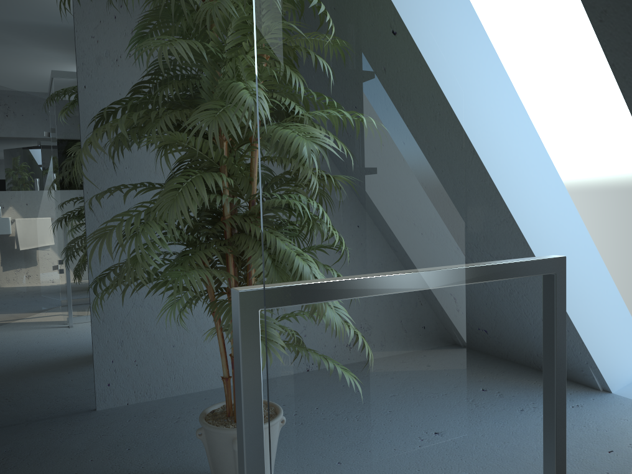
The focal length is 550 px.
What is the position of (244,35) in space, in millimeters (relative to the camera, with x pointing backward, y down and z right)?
(-1757, -643, -229)

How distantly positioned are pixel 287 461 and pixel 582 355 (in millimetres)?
525

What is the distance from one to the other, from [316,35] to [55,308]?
2.35 meters

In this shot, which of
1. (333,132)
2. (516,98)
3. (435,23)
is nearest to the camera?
(333,132)

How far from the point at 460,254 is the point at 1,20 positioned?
2.49 metres

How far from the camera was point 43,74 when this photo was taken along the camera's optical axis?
251 centimetres

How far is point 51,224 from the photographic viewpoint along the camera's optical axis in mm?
2547

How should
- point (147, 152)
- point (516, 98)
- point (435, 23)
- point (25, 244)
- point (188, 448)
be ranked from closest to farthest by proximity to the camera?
point (435, 23) → point (516, 98) → point (188, 448) → point (25, 244) → point (147, 152)

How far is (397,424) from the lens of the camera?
28.5 inches

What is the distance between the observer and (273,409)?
64 cm

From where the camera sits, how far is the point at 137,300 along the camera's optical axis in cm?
272

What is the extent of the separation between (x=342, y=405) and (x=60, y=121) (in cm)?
234

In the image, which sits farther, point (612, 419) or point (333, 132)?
point (612, 419)

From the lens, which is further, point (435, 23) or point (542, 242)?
point (542, 242)

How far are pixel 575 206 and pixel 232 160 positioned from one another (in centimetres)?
109

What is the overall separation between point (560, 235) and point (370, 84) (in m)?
0.40

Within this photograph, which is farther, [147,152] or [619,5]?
[147,152]

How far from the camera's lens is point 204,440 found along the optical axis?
1.84 m

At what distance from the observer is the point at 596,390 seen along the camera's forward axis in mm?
908

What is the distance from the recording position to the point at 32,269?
2.52 meters

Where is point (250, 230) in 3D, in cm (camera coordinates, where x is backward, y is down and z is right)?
(-180, -2, -21)

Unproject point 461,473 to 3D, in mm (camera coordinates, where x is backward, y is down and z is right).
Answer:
(-778, 333, 205)

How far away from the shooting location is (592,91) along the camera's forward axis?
0.87 m
